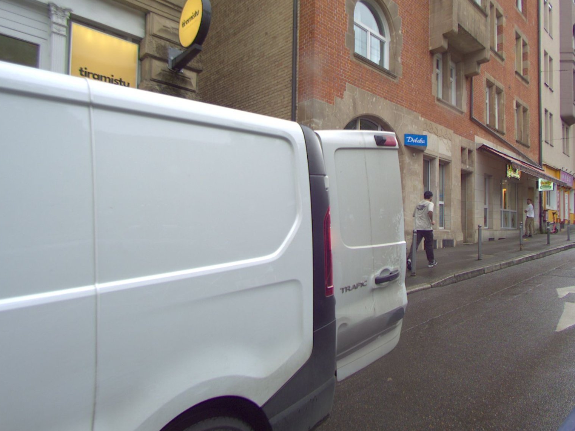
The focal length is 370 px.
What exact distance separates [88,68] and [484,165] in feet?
54.5

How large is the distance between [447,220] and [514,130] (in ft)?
25.9

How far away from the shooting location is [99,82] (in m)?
1.19

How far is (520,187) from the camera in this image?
18935 millimetres

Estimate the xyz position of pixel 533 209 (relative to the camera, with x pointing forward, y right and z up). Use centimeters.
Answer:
(1805, 1207, 27)

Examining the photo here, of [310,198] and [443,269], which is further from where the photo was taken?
[443,269]

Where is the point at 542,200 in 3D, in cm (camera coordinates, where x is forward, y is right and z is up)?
(2069, 1436, 82)

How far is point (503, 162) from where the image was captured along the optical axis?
16.7 m

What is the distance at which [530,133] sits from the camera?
19.5 metres

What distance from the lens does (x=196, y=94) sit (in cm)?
144

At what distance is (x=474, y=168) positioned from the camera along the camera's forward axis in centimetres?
1454

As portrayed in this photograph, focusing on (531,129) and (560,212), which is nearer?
(531,129)

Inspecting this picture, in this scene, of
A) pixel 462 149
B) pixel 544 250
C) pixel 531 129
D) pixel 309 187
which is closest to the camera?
pixel 309 187

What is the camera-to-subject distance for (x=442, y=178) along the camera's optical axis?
13.6 m

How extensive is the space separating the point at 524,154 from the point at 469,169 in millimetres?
6760

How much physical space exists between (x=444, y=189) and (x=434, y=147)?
1.81 m

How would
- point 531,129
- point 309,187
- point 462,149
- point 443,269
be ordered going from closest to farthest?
1. point 309,187
2. point 443,269
3. point 462,149
4. point 531,129

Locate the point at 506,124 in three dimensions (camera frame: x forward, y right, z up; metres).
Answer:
(17.01, 10.14, 4.05)

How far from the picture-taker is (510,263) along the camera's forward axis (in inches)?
386

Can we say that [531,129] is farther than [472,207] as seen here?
Yes

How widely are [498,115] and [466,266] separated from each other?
1082cm

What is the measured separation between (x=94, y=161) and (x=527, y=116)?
76.9 feet

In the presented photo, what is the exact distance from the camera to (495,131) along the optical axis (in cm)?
1593
